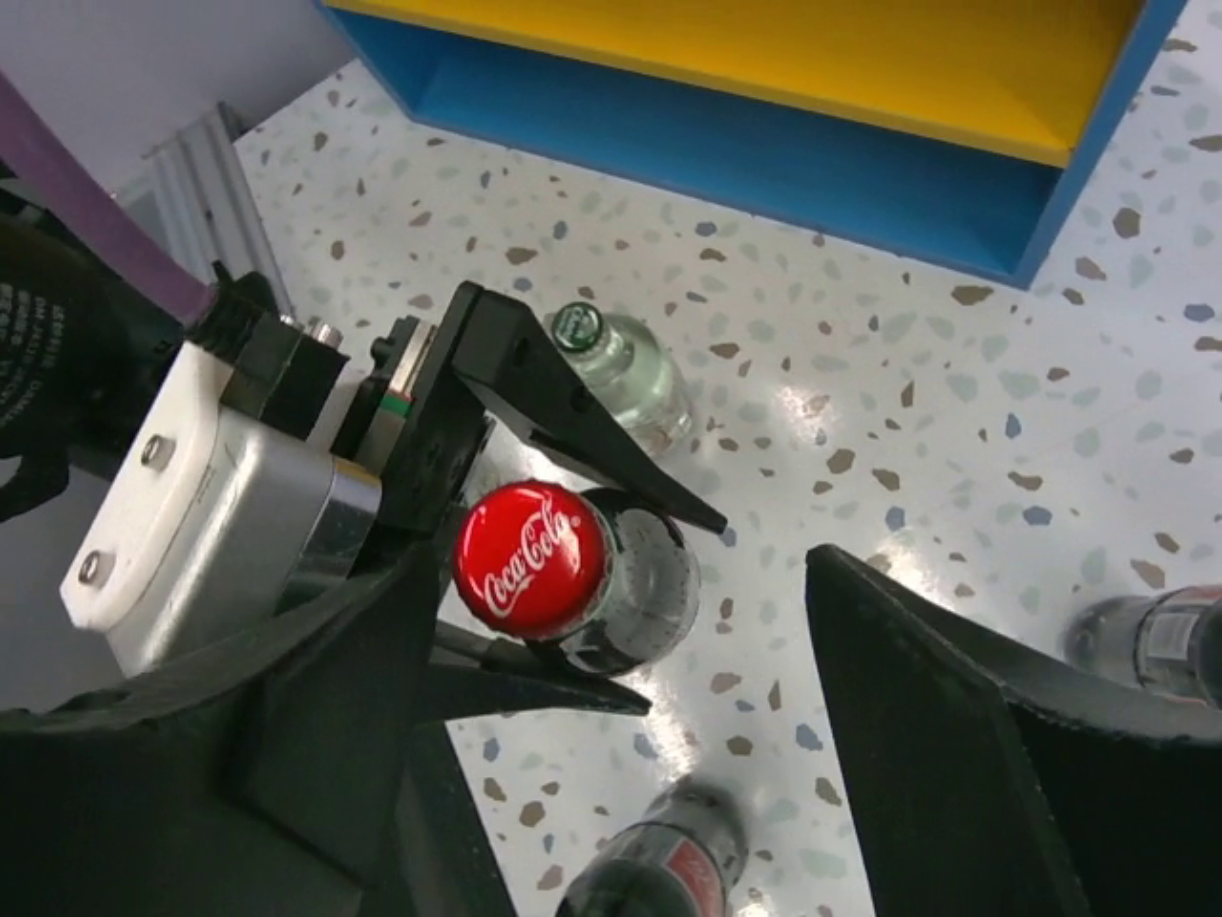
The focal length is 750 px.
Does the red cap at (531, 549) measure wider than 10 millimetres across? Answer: Yes.
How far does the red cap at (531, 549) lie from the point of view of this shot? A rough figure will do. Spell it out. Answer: One hundred twenty-seven millimetres.
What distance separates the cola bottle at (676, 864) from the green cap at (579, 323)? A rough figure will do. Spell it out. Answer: Two hundred forty-eight millimetres.
